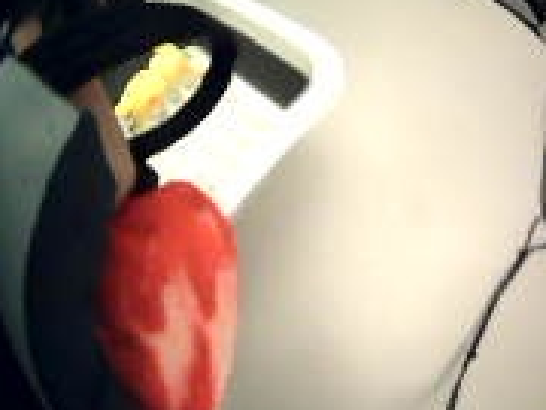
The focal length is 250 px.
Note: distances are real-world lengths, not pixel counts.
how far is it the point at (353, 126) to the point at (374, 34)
They're about 20.6 cm apart.
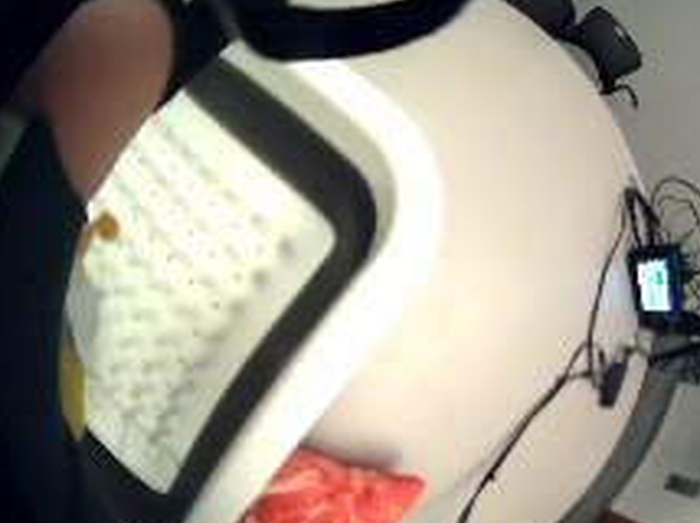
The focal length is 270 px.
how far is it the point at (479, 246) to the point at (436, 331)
They're about 10.6 cm apart.
